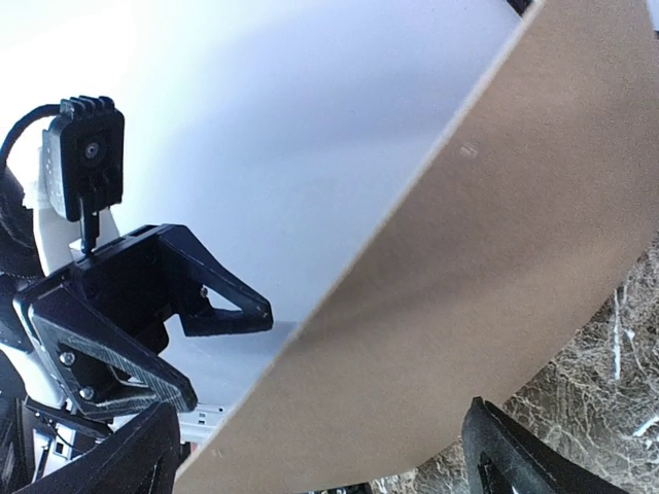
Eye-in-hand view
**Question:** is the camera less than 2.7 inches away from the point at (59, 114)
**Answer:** no

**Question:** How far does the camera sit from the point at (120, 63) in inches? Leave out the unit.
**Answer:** 14.7

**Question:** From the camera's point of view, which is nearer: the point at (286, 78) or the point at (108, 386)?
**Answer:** point at (108, 386)

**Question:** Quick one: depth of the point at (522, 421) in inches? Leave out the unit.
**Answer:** 11.1

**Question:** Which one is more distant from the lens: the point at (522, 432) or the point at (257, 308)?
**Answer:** point at (257, 308)

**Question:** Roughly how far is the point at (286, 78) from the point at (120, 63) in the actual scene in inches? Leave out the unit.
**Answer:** 9.1

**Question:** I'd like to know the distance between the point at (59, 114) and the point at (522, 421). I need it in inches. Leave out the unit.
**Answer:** 16.6

